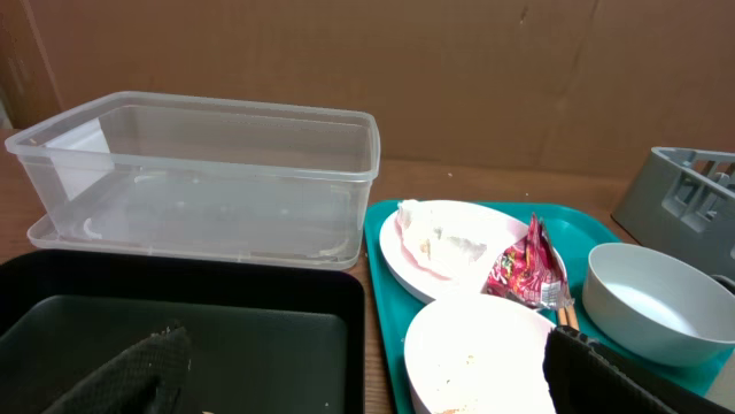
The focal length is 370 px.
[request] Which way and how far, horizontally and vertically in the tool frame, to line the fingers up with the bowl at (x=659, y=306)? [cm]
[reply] 28.2 right, 17.0 down
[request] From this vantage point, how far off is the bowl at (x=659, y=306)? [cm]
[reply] 35.7
